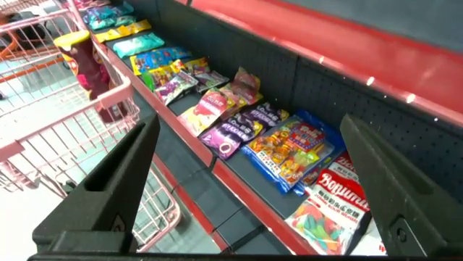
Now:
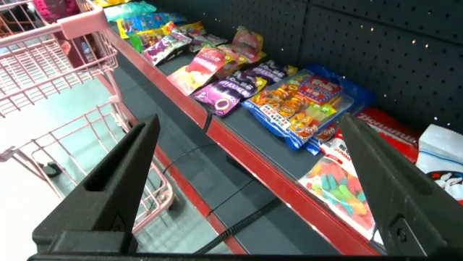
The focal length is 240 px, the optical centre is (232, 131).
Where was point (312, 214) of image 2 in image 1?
[296, 247]
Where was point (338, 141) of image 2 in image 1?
[318, 187]
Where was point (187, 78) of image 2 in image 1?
[195, 120]
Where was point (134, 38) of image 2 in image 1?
[146, 76]
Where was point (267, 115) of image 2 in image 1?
[262, 161]
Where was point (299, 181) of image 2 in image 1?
[286, 220]
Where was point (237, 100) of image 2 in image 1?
[238, 144]
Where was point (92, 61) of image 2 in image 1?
[120, 118]
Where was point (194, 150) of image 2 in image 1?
[199, 171]
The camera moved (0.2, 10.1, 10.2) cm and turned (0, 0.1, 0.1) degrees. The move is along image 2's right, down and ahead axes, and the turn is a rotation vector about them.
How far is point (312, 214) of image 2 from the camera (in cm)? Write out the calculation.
In image 1: (296, 247)
Lens distortion: small
Without the rotation = (296, 247) rotated by (0, -0.1, -0.1) degrees = (296, 247)
Shift in y = 247 − 214 = 33 px
Pixels from centre = 247 − 131 = 116 px
Depth = (focal length × move down − pixels from centre × move ahead) / shift = (240 × 10.1 − 116 × 10.2) / 33 = (2424 − 1183.2) / 33 = 1240.8 / 33 = 37.6 cm
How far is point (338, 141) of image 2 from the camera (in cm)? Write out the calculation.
In image 1: (318, 187)
Lens distortion: small
Without the rotation = (318, 187) rotated by (0, -0.1, -0.1) degrees = (318, 187)
Shift in y = 187 − 141 = 46 px
Pixels from centre = 187 − 131 = 56 px
Depth = (focal length × move down − pixels from centre × move ahead) / shift = (240 × 10.1 − 56 × 10.2) / 46 = (2424 − 571.2) / 46 = 1852.8 / 46 = 40.3 cm
